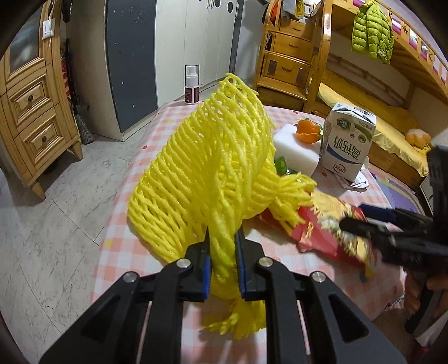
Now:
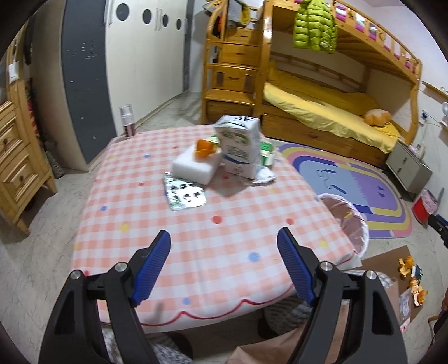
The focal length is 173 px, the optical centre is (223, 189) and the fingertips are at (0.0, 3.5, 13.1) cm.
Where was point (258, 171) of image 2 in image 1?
[357, 174]
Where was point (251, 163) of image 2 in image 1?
[359, 164]
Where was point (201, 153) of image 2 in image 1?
[307, 137]
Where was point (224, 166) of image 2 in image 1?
[321, 160]
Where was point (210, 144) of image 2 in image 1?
[318, 129]
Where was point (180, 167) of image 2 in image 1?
[283, 148]
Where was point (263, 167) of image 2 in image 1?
[359, 170]
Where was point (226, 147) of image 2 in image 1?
[333, 138]
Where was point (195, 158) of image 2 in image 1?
[298, 142]
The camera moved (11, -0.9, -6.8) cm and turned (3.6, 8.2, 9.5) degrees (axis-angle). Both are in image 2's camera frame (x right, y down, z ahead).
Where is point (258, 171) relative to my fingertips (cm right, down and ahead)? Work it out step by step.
Match in image 1: (357, 174)
Lens distortion: too large to triangulate
Estimated depth ≈ 31.1 cm
Right of the camera = (x - centre x) × depth / focal length = (258 - 223) × 31.1 / 173 = 6.3 cm
Down from the camera = (y - centre y) × depth / focal length = (171 - 189) × 31.1 / 173 = -3.2 cm
From the fingertips = (right, down, depth) - fingertips = (6.3, -3.2, 31.1) - (0.0, 3.5, 13.1) = (6.3, -6.7, 18.0) cm
Would the fingertips close on that exact spot? no
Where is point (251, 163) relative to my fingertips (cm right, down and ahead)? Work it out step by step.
Match in image 1: (359, 164)
Lens distortion: too large to triangulate
Estimated depth ≈ 28.0 cm
Right of the camera ≈ 4.7 cm
Down from the camera ≈ -4.3 cm
From the fingertips = (right, down, depth) - fingertips = (4.7, -4.3, 28.0) - (0.0, 3.5, 13.1) = (4.7, -7.8, 14.9) cm
Would the fingertips close on that exact spot? no
